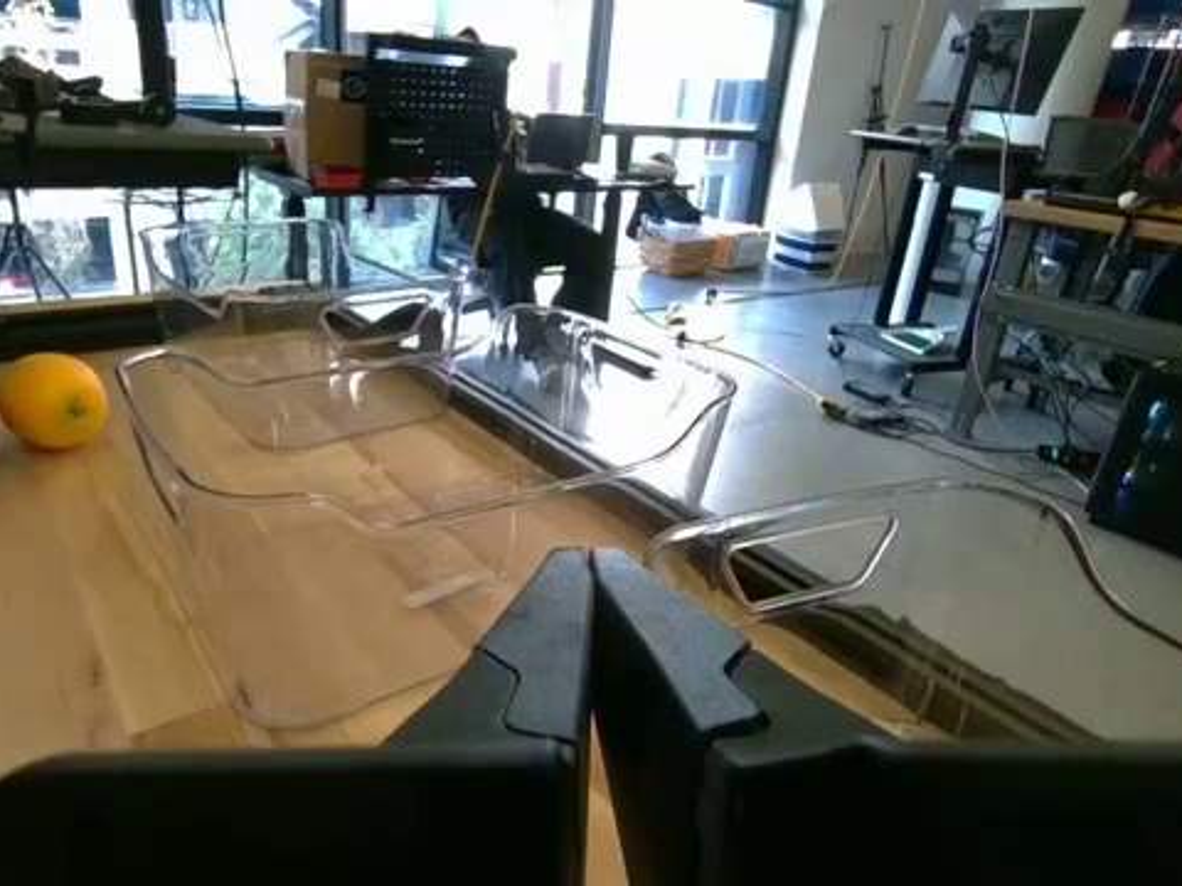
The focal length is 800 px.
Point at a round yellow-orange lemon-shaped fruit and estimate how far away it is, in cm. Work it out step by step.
Location: (50, 397)
Endpoints: (51, 355), (51, 449)
Apparent span = 449 - 355 = 94 px
Physical span ≈ 5.8 cm
Distance from the camera = focal length · physical span / apparent span = 800 · 5.8 / 94 = 49.4 cm
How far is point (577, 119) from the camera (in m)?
3.286
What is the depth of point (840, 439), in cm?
299.9
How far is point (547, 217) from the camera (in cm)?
323.4
